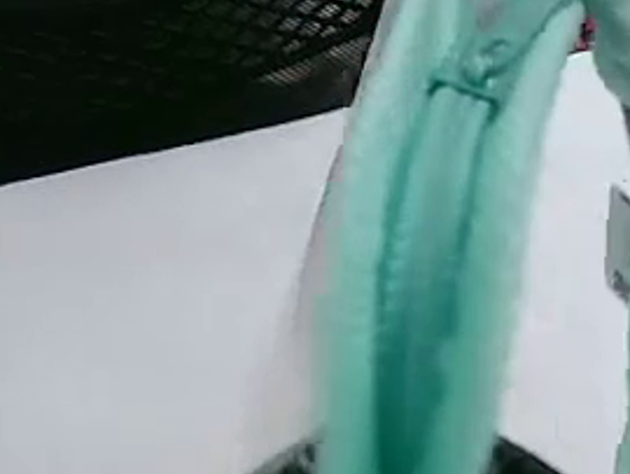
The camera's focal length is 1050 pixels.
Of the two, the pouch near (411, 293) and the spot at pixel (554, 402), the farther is the spot at pixel (554, 402).
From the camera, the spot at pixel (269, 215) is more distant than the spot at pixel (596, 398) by 11 centimeters.
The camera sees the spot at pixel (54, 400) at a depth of 37 centimeters.
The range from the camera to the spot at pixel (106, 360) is 38 centimeters.
